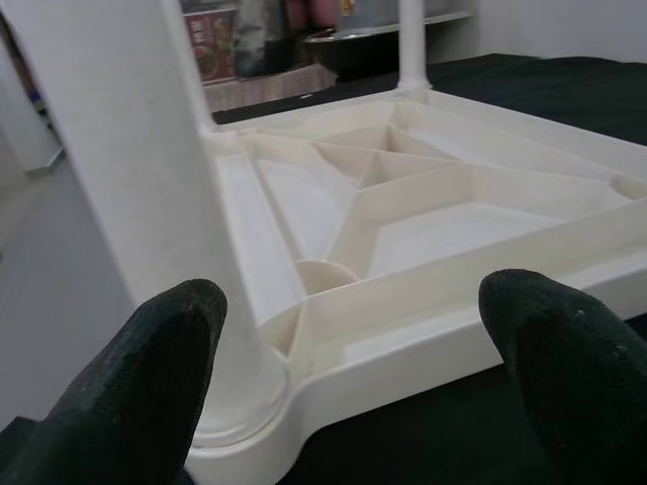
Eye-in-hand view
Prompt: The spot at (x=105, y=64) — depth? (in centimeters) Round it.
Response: Its depth is about 10 cm.

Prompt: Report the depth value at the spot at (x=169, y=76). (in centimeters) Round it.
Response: The camera is 11 cm from the spot at (x=169, y=76).

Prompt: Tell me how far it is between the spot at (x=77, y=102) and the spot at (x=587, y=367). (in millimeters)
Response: Roughly 124 mm in a straight line.

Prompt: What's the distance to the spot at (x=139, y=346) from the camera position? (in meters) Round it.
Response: 0.07 m or so.

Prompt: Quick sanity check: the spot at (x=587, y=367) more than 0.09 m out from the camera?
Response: No.

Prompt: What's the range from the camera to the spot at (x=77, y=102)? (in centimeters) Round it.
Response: It's 10 cm away.

